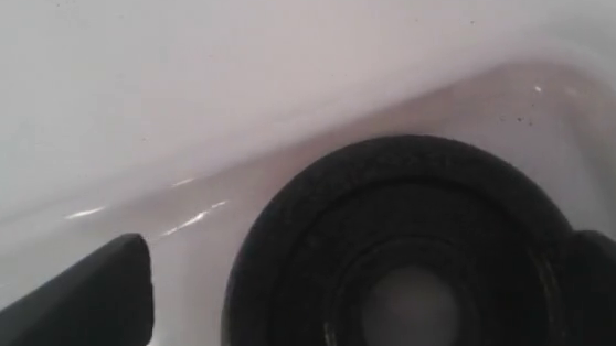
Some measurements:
[request] Which way is the black weight disc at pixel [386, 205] from the hand, and how far along each of the hand's axes? Reply in plain English.
[reply] That's 0.007 meters to the right, 0.006 meters up and 0.019 meters forward.
